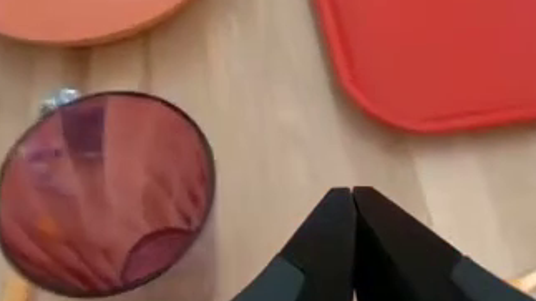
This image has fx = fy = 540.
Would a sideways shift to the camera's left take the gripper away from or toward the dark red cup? Toward.
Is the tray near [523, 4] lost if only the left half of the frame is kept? Yes.
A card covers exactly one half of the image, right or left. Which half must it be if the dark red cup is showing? Right.
